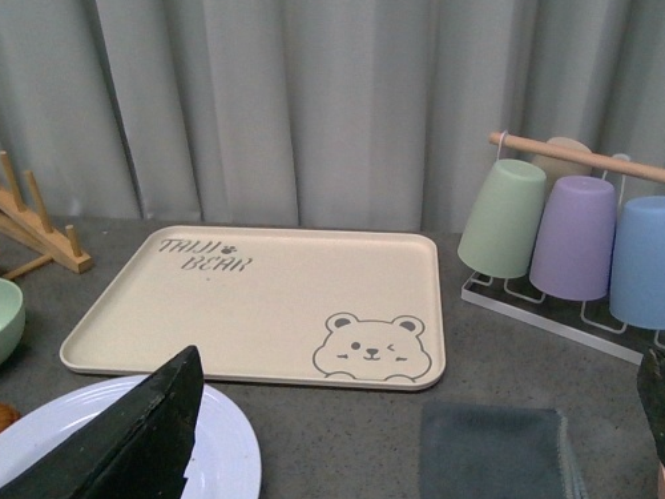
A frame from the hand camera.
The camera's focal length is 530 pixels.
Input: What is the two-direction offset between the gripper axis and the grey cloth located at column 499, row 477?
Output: It's 9.2 cm right and 28.6 cm down in the gripper's frame.
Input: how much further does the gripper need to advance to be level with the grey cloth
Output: I'd say 18.1 cm.
